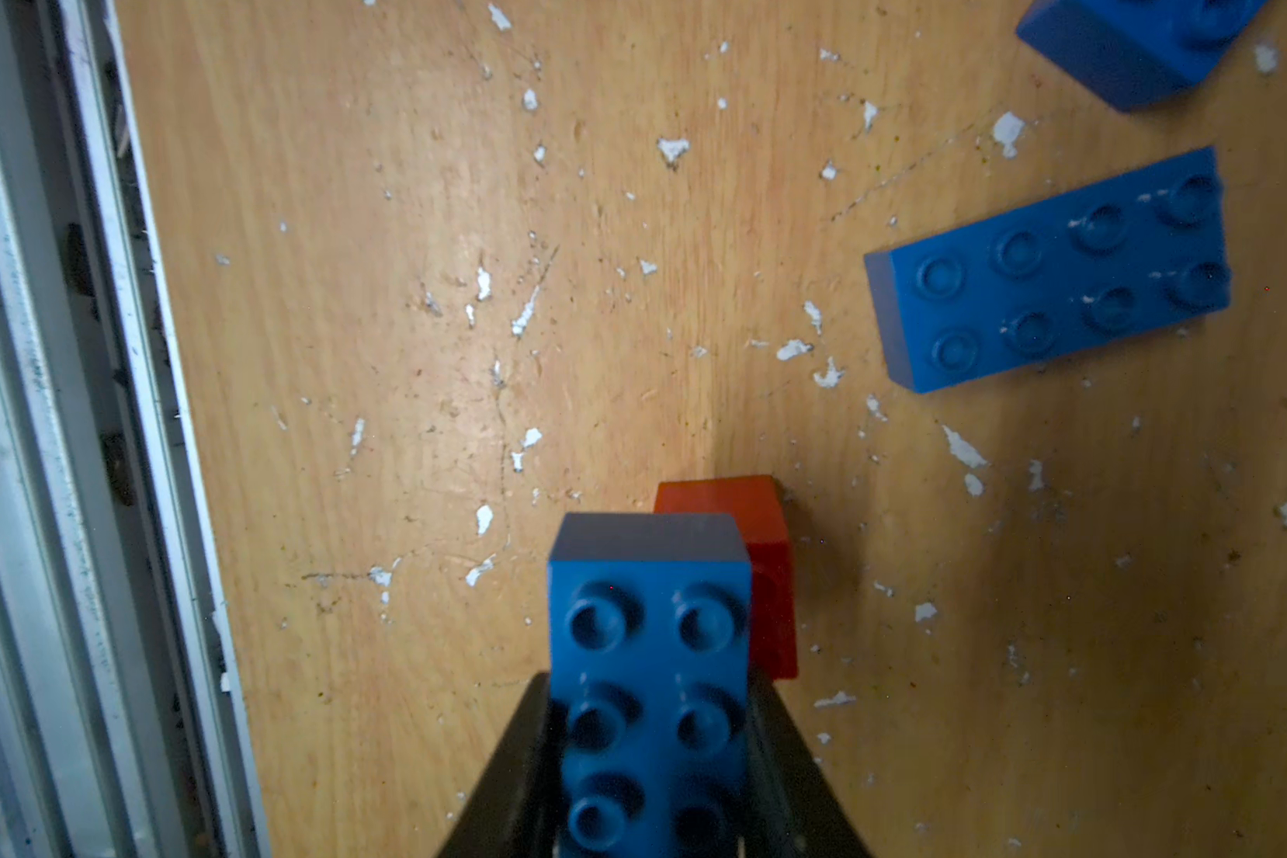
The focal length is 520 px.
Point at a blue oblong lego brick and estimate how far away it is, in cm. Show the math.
Location: (1079, 271)
Edge pixels: (1034, 204), (1077, 350)
Apparent size = √((1077 − 1034)² + (350 − 204)²) = 152 px
Actual size ≈ 3.1 cm
Distance = focal length × actual size / apparent size = 520 × 3.1 / 152 = 10.6 cm
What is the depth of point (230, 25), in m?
0.141
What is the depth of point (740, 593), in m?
0.079
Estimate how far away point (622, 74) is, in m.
0.131
